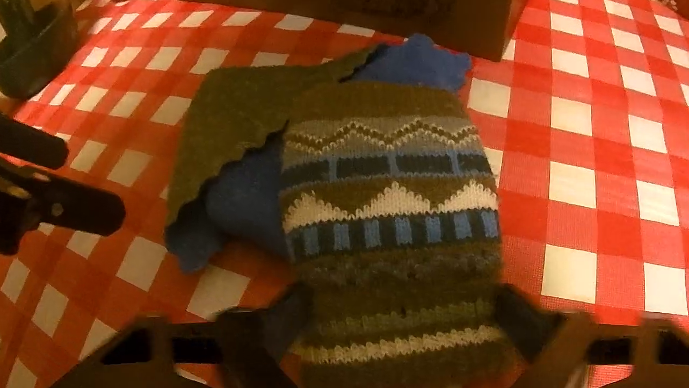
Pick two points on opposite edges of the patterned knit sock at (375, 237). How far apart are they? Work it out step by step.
Actual size ≈ 8.7 cm
Edge pixels: (288, 245), (498, 226)
Size in pixels = sqrt((498 - 288)^2 + (245 - 226)^2) = 211 px
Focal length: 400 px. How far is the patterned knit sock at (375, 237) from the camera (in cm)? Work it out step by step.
Depth = focal length * actual size / size in pixels = 400 * 8.7 / 211 = 16.5 cm
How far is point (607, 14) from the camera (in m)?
0.303
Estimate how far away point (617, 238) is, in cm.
18.7
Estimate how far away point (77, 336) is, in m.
0.157
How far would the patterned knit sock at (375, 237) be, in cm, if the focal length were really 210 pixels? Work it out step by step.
Depth = focal length * actual size / size in pixels = 210 * 8.7 / 211 = 8.7 cm
